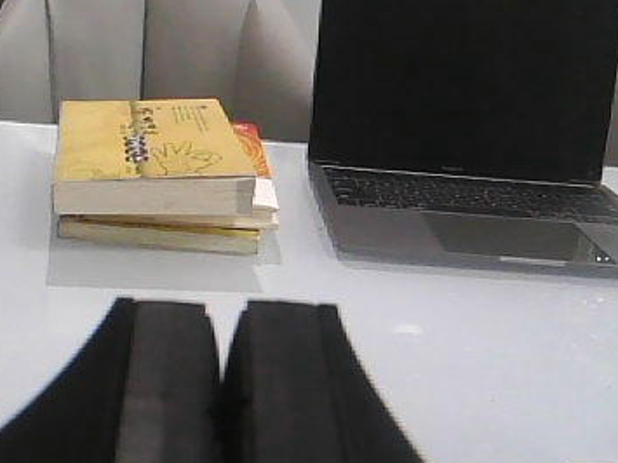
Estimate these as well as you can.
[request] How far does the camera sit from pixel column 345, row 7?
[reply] 809 mm or so.
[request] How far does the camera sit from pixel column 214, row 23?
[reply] 1153 mm or so.
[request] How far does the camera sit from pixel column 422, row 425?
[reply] 476 mm or so.
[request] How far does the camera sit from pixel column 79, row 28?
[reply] 1097 mm or so.
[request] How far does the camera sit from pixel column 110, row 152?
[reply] 638 mm or so.
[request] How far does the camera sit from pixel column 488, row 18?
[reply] 833 mm or so.
